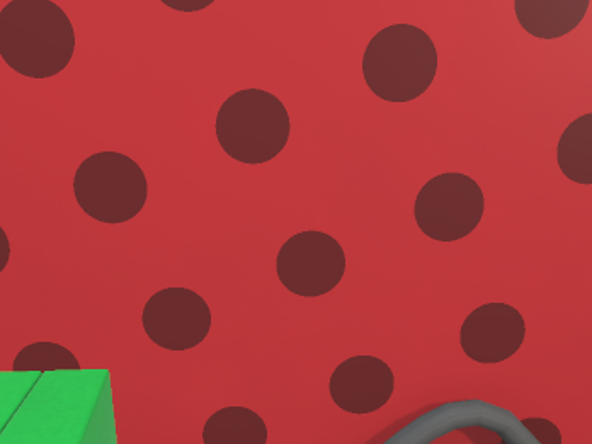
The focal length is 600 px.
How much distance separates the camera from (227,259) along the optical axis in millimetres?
150

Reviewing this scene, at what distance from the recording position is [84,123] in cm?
13.9

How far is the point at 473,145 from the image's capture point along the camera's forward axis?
14.8 centimetres

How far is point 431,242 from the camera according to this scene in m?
0.153

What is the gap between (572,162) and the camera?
15.1cm

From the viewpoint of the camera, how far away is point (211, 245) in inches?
5.86

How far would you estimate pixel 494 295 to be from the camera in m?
0.158

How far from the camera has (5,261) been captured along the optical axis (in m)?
0.145

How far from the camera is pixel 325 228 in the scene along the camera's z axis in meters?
0.150

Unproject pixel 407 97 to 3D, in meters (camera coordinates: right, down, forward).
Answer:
(0.026, -0.029, 0.144)

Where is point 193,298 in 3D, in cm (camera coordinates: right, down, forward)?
(-2.6, 2.0, 15.2)
